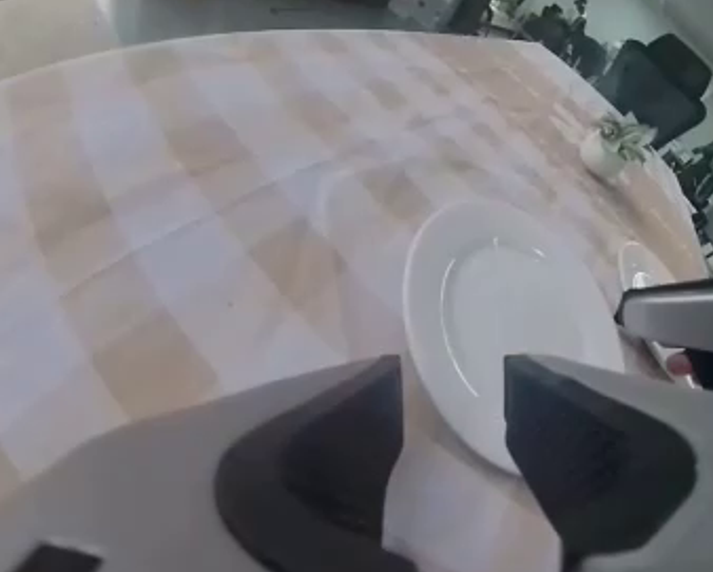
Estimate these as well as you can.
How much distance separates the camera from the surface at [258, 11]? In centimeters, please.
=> Roughly 143.7 centimeters.
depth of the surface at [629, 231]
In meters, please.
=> About 0.270 meters from the camera.
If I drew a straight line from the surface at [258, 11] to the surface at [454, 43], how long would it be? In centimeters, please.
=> My estimate is 181.6 centimeters.
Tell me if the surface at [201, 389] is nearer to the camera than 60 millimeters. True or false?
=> false
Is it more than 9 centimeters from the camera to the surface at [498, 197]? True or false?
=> true
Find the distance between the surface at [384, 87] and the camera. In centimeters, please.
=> It's roughly 21.3 centimeters from the lens.
